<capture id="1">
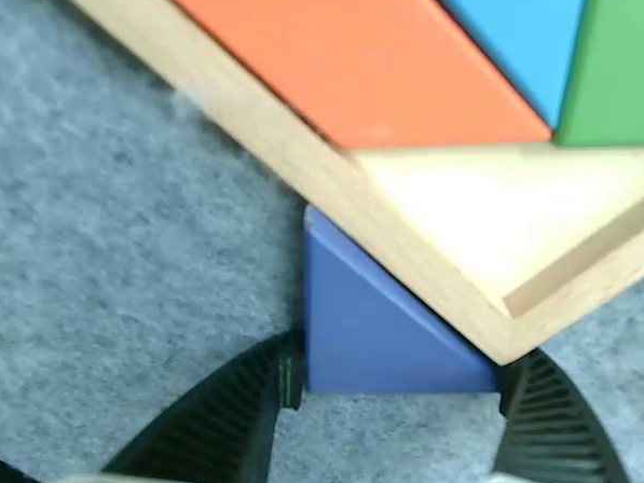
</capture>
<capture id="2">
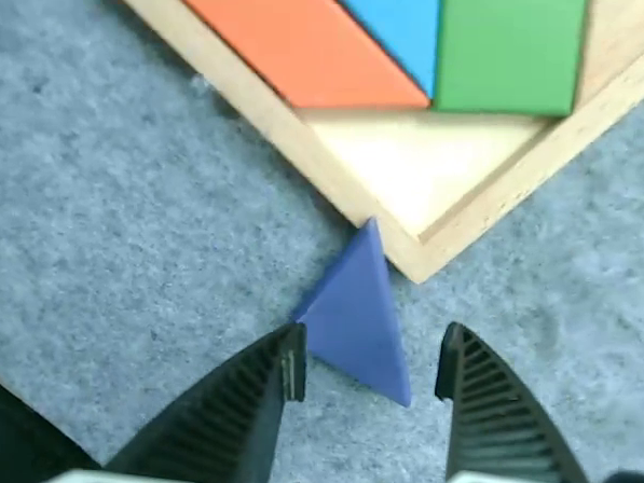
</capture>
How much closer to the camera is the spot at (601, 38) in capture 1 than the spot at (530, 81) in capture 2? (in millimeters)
54 mm
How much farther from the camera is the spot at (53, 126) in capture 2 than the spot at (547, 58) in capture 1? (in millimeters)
70 mm
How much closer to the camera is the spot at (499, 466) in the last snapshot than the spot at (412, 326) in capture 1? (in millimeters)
22 mm
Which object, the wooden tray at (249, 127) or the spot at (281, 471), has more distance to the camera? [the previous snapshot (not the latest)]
the spot at (281, 471)
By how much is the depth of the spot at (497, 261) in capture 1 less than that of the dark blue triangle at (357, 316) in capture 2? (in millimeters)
46 mm
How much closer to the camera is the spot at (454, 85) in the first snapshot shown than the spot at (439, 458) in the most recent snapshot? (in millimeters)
94 mm
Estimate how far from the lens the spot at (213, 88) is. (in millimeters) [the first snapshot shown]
75 mm
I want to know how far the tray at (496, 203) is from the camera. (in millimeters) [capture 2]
132 mm
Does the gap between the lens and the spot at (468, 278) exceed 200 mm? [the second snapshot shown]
no
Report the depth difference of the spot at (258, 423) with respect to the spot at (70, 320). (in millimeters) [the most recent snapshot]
-65 mm
